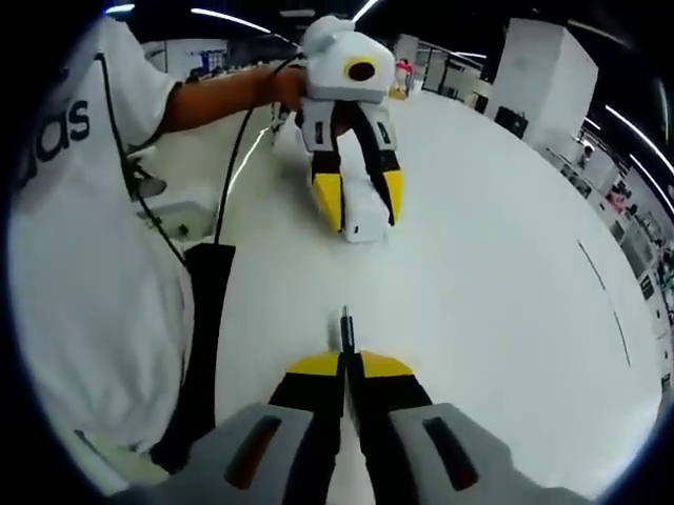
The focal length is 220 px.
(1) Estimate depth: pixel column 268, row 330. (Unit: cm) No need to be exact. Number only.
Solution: 14
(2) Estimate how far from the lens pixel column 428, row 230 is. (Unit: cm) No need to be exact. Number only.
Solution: 22
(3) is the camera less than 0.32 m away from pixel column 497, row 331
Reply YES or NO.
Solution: YES
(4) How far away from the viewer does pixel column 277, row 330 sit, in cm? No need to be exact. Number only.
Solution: 14
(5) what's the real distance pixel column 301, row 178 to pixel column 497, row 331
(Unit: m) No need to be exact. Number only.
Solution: 0.26
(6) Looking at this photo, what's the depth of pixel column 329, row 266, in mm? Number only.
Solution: 176
